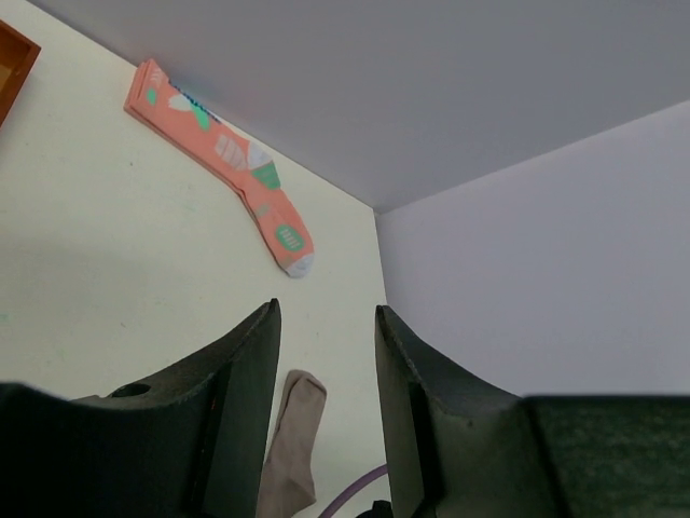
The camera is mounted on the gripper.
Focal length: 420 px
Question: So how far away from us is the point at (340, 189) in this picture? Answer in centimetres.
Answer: 92.2

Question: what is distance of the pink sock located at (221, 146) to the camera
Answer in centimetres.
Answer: 62.1

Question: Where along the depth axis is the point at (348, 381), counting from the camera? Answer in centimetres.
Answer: 75.5

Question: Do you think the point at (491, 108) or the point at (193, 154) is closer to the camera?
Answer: point at (193, 154)

